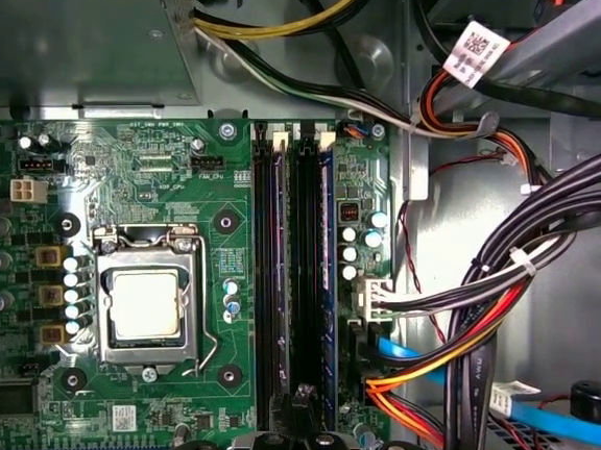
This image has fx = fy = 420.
The estimated depth of the square metal processor socket from the camera is 0.19 meters.
In reality, the square metal processor socket is 0.03 meters wide.
